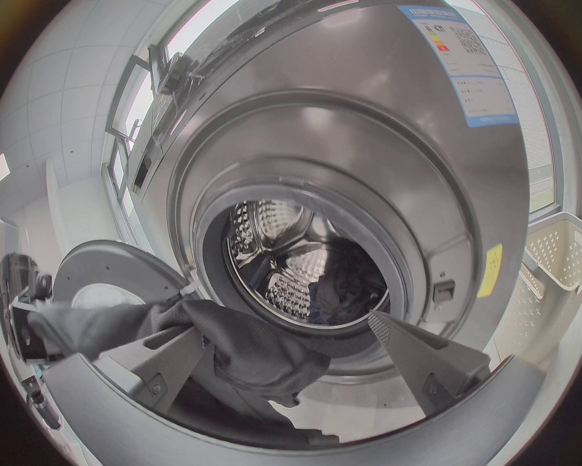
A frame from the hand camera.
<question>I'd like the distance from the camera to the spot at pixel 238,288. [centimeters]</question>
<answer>Depth: 32.5 cm.</answer>
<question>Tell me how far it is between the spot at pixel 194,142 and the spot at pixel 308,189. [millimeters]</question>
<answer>Straight line: 146 mm.</answer>
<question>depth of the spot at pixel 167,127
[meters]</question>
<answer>Estimated at 0.148 m.</answer>
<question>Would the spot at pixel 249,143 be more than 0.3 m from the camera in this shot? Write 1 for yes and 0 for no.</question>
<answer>0</answer>
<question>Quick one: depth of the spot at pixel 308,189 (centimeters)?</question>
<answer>Depth: 12.6 cm.</answer>
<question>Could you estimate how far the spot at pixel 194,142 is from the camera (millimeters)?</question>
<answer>Its depth is about 149 mm.</answer>
